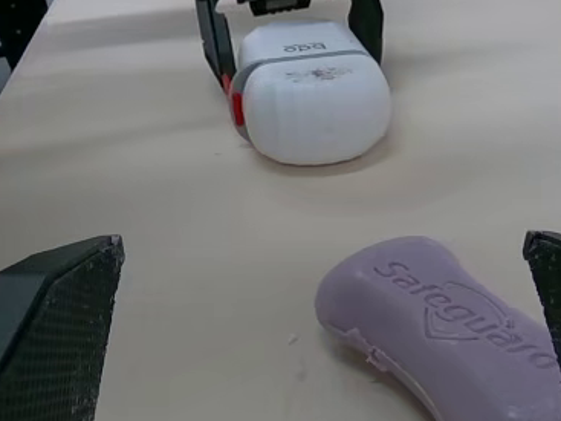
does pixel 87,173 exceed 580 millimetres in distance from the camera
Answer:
nope
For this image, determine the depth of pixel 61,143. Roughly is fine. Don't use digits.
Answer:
three hundred twenty-one millimetres
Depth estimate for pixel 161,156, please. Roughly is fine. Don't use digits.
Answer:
two hundred ninety-eight millimetres
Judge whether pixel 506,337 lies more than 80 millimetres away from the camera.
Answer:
yep
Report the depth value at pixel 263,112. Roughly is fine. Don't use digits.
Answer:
two hundred sixty-five millimetres
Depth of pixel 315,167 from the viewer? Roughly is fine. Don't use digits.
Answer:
two hundred seventy-seven millimetres
